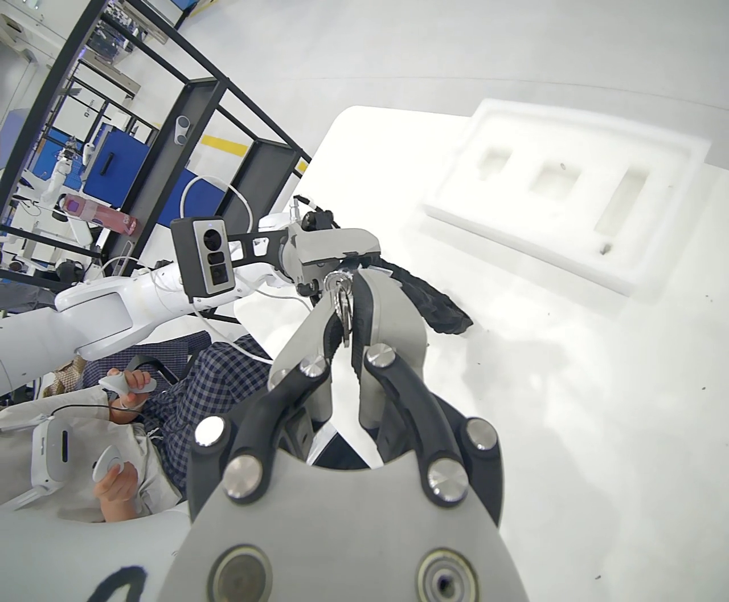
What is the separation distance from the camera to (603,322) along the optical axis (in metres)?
0.32

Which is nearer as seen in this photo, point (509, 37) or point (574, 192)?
point (574, 192)

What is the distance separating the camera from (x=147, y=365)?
3.070ft

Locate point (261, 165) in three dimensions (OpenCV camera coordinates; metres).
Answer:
(-0.416, -0.542, 1.191)

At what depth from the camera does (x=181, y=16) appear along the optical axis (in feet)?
13.79

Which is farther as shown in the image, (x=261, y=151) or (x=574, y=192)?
(x=261, y=151)

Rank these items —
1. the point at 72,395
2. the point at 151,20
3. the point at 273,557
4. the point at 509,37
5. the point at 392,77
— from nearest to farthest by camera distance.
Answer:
the point at 273,557, the point at 151,20, the point at 72,395, the point at 509,37, the point at 392,77

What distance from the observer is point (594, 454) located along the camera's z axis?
0.961 ft

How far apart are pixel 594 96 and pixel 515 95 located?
281 mm

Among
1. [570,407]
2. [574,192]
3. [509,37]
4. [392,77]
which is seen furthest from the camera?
[392,77]

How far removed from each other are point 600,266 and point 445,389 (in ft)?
0.83

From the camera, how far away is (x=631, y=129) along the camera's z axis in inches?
12.33

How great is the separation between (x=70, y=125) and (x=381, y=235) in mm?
5451

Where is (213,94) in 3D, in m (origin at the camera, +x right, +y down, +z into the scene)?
(-0.427, -0.583, 0.791)

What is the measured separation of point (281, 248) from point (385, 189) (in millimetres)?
323

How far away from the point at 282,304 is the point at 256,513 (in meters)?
0.58

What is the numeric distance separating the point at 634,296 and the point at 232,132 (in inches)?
106.56

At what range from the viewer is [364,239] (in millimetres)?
202

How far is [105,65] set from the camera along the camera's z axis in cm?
383.7

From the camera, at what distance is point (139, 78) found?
423.5 cm

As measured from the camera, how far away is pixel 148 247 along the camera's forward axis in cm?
260.5

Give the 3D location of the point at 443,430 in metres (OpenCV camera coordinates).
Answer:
(0.022, 0.035, 0.065)
